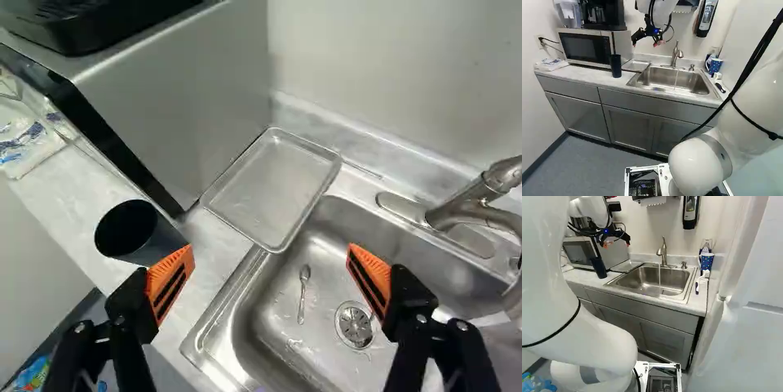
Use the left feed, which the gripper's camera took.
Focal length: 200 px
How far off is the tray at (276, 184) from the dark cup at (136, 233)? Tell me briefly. 0.318 m
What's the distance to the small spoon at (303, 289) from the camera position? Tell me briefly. That's 0.580 m.
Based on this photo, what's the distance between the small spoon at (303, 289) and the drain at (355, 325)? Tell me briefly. About 0.165 m apart.
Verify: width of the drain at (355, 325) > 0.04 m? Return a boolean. True
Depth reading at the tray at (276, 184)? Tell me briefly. 0.505 m from the camera.
